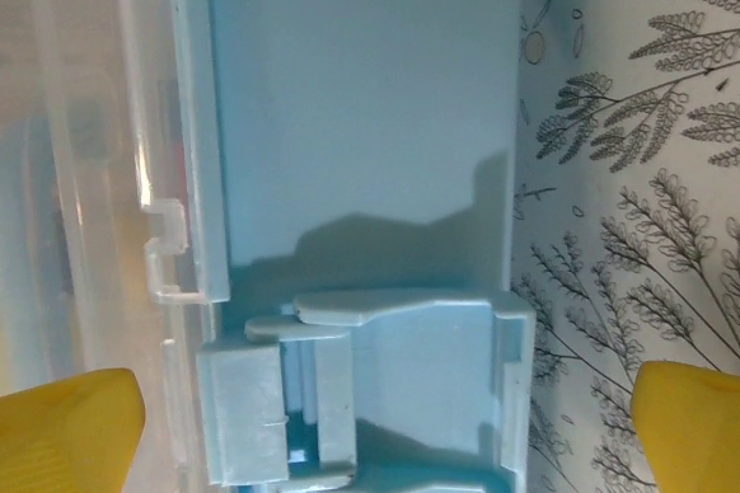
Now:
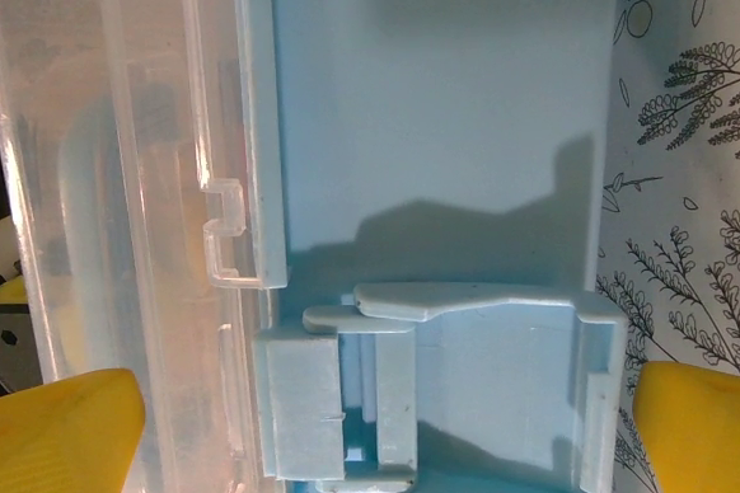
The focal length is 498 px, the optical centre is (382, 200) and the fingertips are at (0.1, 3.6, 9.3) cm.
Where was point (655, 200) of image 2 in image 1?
[551, 208]
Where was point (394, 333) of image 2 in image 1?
[332, 338]
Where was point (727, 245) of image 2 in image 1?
[606, 247]
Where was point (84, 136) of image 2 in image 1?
[10, 155]
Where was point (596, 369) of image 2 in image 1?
[511, 358]
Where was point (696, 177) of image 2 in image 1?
[581, 188]
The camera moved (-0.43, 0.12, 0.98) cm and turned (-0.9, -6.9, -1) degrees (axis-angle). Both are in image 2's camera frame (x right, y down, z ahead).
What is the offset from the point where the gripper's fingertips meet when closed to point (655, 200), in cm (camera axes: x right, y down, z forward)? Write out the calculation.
Same point in image 1: (551, 208)
Lens distortion: small
Without the rotation = (551, 208) rotated by (0.9, 6.9, 1) degrees = (621, 204)
Parallax in x = 621 - 655 = -34 px
Pixels from centre = 621 - 382 = 239 px
Depth = (focal length * move right - pixels from centre * move ahead) / parallax = (498 * (-0.43) - 239 * 0.98) / (-34) = (-214.14 - 234.22) / (-34) = -448.36 / (-34) = 13.2 cm
Right of the camera = (x - centre x) * depth / focal length = (655 - 382) * 13.2 / 498 = 7.2 cm
Down from the camera = (y - centre y) * depth / focal length = (200 - 200) * 13.2 / 498 = 0.0 cm
Offset = (right, down, depth) - fingertips = (7.2, 0.0, 13.2) - (0.1, 3.6, 9.3) = (7.1, -3.6, 3.9) cm
If I closed now, would that point be between the fingertips? no
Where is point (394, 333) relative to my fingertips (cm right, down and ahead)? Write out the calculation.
Same point in image 1: (332, 338)
Lens distortion: small
Without the rotation = (332, 338) rotated by (0.9, 6.9, 1) degrees = (390, 329)
Parallax in x = 390 - 394 = -4 px, too small to triangulate
Depth by eye: about 8.3 cm
Right of the camera = (x - centre x) * depth / focal length = (394 - 382) * 8.3 / 498 = 0.2 cm
Down from the camera = (y - centre y) * depth / focal length = (333 - 200) * 8.3 / 498 = 2.2 cm
Offset = (right, down, depth) - fingertips = (0.2, 2.2, 8.3) - (0.1, 3.6, 9.3) = (0.1, -1.4, -1.0) cm
If I closed now, would that point be between the fingertips? maybe
